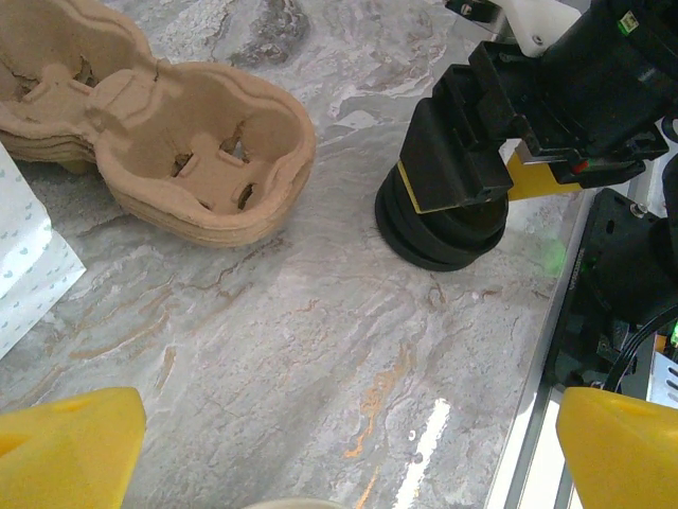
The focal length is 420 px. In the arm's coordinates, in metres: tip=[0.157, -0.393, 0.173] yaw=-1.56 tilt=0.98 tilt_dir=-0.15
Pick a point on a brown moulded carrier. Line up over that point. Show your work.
Brown moulded carrier: pixel (201, 147)
Going straight down, the gripper lands at: (284, 455)
Offset right in the image ≈ -0.070 m
Offset up in the image ≈ 0.180 m
Image right, in the arm's axes = (cos(yaw), sin(yaw)) = (cos(-1.56), sin(-1.56)) = (0.011, -1.000)
Image up, in the arm's axes = (-sin(yaw), cos(yaw)) = (1.000, 0.011)
Move = offset right · image right + offset up · image up = -0.070 · (0.011, -1.000) + 0.180 · (1.000, 0.011) = (0.179, 0.072) m
New position = tip + move = (0.157, -0.393) + (0.179, 0.072) = (0.336, -0.321) m
Length of the move = √(0.179² + 0.072²) = 0.193 m
Already lined up (within 0.02 m)? 0.193 ≥ 0.02, so no
